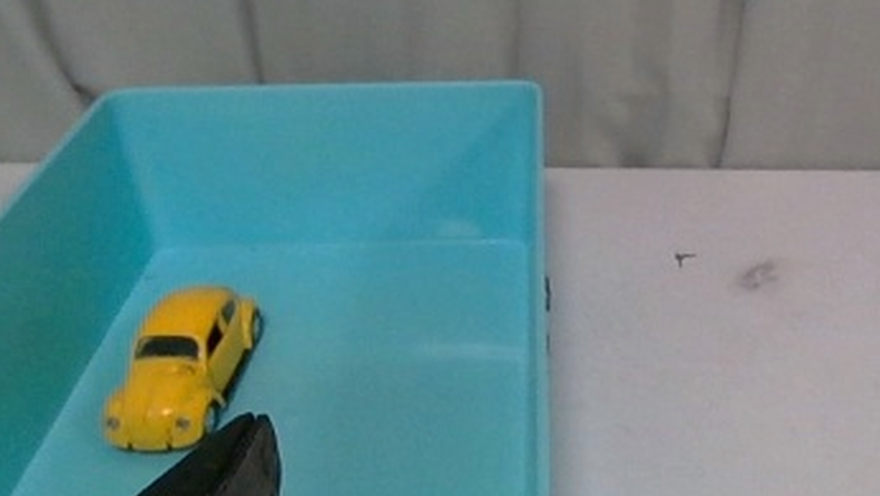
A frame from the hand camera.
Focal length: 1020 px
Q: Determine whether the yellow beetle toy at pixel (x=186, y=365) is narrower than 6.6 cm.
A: yes
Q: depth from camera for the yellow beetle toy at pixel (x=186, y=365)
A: 44.8 cm
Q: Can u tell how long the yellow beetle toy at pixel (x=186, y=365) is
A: 8.4 cm
